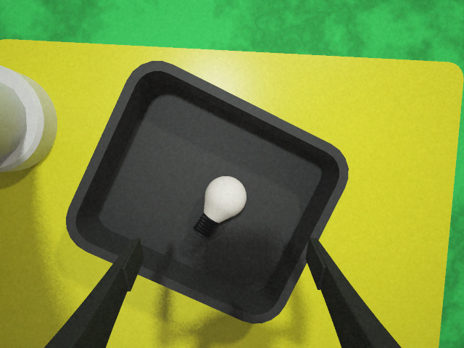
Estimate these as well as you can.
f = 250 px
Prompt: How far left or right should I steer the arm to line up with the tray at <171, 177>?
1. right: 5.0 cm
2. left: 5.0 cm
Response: 2.

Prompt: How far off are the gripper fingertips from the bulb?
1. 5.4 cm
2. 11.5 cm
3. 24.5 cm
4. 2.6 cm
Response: 1.

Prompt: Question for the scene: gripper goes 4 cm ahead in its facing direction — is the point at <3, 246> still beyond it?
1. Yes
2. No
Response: 1.

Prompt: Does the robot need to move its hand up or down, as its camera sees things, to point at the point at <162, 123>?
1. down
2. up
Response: 2.

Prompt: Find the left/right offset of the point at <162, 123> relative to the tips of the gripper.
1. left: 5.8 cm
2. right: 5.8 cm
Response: 1.

